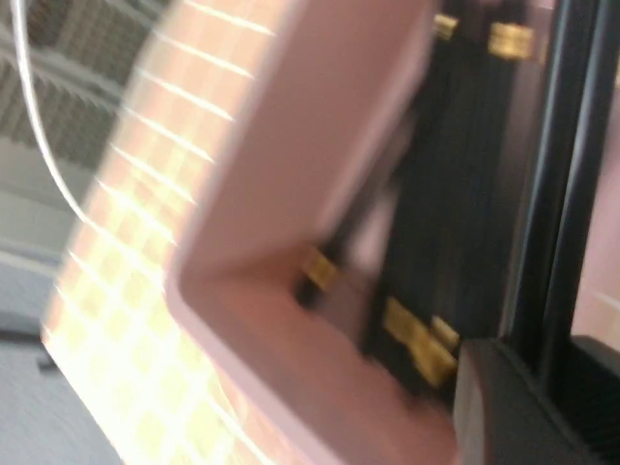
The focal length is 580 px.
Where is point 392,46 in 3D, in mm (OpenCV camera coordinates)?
(52, -119, 377)

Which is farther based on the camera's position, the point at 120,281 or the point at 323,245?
the point at 120,281

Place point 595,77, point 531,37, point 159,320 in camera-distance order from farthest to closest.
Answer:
point 159,320 > point 531,37 > point 595,77

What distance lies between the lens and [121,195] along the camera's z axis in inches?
21.57

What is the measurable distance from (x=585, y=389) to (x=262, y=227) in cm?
28.8

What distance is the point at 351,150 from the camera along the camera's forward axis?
15.28 inches

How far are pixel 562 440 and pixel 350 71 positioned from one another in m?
0.313

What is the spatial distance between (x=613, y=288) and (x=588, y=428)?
0.202 m

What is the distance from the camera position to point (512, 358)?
4.41 inches

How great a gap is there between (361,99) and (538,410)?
1.014 ft

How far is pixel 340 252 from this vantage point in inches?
15.05

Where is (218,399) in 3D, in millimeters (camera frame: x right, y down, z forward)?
(-66, 122, 423)

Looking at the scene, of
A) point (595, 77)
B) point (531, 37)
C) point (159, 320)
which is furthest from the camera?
point (159, 320)

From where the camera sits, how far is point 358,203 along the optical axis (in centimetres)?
38.1

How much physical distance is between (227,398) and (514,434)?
1.160 ft

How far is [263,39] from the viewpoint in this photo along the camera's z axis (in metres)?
0.474

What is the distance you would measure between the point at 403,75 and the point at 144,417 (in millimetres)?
326

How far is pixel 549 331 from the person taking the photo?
110mm

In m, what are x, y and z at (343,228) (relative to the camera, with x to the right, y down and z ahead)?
(0.022, -0.003, 0.385)

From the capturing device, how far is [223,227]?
357mm

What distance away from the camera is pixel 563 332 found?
110mm

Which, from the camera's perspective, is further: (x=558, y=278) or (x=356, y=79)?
(x=356, y=79)

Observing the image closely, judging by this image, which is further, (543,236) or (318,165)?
(318,165)
